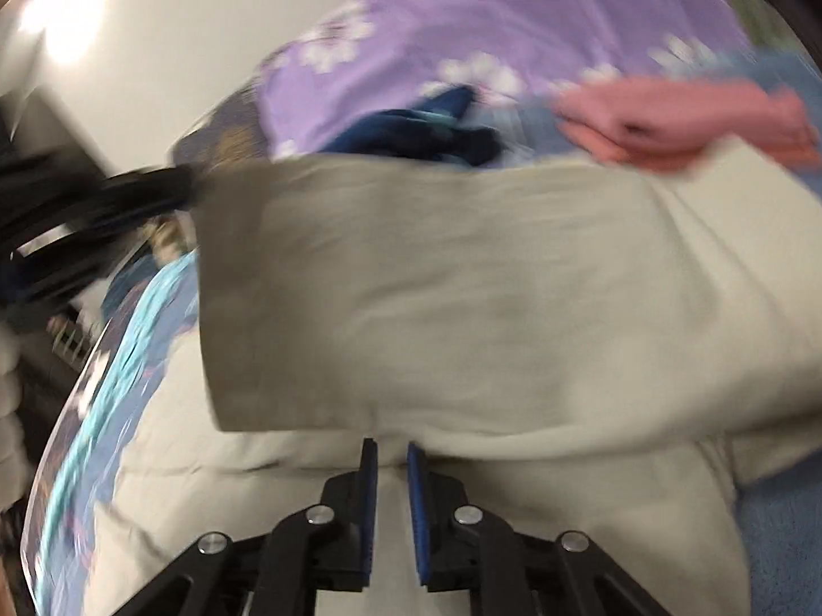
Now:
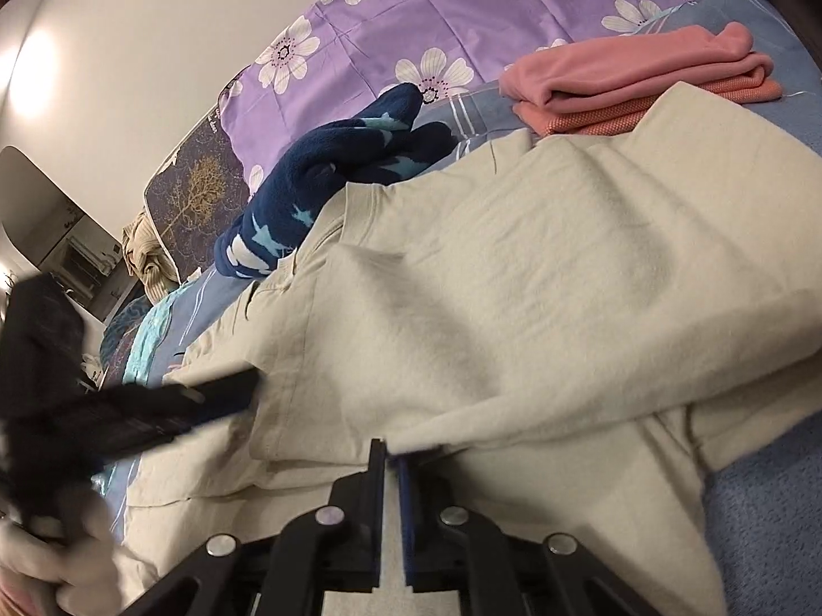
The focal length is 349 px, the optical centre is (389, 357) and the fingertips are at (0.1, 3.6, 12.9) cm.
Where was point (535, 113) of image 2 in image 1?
[594, 139]
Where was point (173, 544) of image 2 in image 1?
[175, 513]
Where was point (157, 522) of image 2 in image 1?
[156, 489]
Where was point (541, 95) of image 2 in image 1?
[609, 125]
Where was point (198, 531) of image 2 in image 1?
[209, 502]
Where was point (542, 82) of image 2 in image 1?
[610, 114]
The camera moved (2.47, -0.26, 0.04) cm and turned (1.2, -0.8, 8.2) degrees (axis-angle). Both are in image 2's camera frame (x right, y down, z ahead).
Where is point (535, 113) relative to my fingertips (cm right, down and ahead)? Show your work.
In image 1: (594, 139)
Lens distortion: too large to triangulate
Depth by eye ≈ 16.2 cm
Right of the camera ≈ 9.1 cm
Down from the camera ≈ -15.1 cm
From the fingertips = (right, down, depth) - fingertips = (9.1, -15.1, 16.2) - (0.1, 3.6, 12.9) = (9.0, -18.7, 3.3) cm
Between the fingers? no
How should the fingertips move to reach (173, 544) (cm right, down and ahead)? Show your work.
In image 1: (175, 513)
Lens distortion: too large to triangulate
Depth by eye ≈ 17.1 cm
Right of the camera ≈ -14.1 cm
Down from the camera ≈ 12.2 cm
From the fingertips = (right, down, depth) - fingertips = (-14.1, 12.2, 17.1) - (0.1, 3.6, 12.9) = (-14.2, 8.6, 4.2) cm
Between the fingers? no
